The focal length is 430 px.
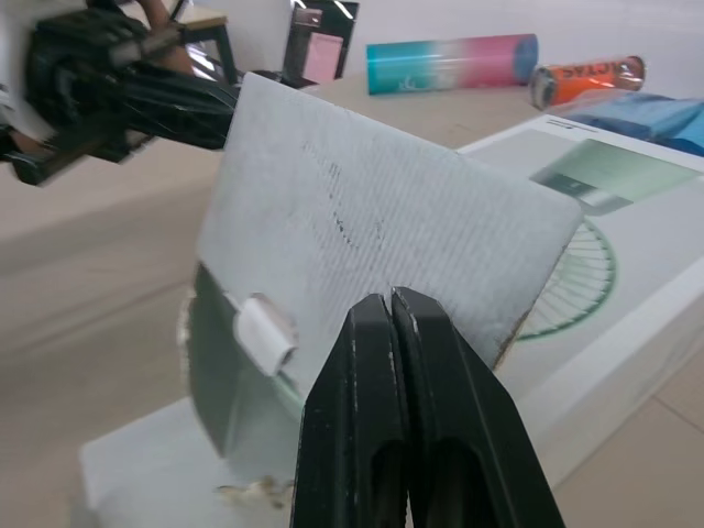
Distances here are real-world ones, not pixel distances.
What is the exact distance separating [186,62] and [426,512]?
226mm

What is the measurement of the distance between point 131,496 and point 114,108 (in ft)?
0.55

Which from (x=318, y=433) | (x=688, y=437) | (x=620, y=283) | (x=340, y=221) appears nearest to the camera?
(x=318, y=433)

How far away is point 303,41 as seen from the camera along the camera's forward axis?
2.923 ft

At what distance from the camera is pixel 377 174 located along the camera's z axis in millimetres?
115

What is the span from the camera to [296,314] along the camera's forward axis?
13.3 centimetres

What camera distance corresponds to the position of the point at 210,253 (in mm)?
173

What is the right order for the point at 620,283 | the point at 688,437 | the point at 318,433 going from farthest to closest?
the point at 688,437
the point at 620,283
the point at 318,433

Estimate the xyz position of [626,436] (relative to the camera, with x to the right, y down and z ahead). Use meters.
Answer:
(0.120, 0.072, 0.187)

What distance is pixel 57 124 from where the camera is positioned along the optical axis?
0.18 metres

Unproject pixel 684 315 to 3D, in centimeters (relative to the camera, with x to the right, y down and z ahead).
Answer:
(11.5, 1.5, 14.7)

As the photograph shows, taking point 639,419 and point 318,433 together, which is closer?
point 318,433

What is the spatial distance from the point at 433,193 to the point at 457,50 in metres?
0.54

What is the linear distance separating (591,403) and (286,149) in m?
0.13

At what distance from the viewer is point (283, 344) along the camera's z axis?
13.0 centimetres

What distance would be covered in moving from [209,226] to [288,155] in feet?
0.17

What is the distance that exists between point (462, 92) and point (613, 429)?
0.49m

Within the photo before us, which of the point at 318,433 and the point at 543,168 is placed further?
the point at 543,168

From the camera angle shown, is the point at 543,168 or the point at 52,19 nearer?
the point at 52,19

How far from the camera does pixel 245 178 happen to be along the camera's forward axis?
0.522 feet

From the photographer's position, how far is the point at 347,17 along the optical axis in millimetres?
806

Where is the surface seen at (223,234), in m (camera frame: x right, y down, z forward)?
(-0.051, -0.014, 0.167)

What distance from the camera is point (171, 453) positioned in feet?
0.66
